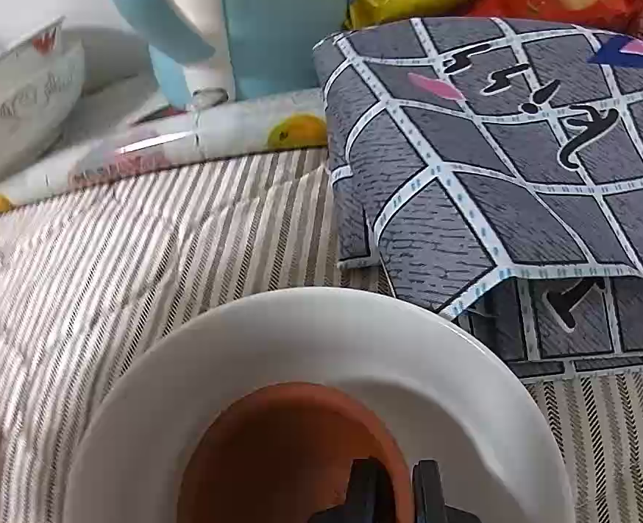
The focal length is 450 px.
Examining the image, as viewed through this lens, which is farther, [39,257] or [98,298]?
[39,257]

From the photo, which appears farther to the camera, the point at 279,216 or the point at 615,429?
the point at 279,216

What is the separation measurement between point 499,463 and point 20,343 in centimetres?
24.3

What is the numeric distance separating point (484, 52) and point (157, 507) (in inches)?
8.63

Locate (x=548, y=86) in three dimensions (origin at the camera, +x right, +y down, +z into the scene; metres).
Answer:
(0.098, -0.086, 0.180)

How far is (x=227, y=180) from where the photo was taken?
0.835 feet

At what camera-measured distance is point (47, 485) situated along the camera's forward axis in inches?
6.08

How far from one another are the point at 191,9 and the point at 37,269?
0.18 metres

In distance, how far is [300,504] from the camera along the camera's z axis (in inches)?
4.63

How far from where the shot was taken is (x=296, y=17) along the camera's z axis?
25.2cm

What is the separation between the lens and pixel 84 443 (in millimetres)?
100

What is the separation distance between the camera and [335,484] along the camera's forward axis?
118mm

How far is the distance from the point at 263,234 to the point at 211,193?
53mm

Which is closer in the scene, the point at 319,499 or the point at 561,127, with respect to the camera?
the point at 319,499

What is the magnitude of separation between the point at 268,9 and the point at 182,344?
0.702 ft

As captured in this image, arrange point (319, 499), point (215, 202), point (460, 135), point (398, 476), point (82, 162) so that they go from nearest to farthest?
point (398, 476)
point (319, 499)
point (460, 135)
point (215, 202)
point (82, 162)

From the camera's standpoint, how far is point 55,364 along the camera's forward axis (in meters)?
0.20

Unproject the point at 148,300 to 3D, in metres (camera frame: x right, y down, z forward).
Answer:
(-0.084, 0.015, 0.208)

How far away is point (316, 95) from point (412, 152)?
0.394ft

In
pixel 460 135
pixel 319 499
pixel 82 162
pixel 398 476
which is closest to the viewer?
pixel 398 476

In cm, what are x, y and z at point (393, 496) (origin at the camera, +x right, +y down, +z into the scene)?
(1.6, 5.5, 9.6)

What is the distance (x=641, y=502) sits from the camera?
0.364ft

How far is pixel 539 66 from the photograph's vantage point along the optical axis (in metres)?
0.18
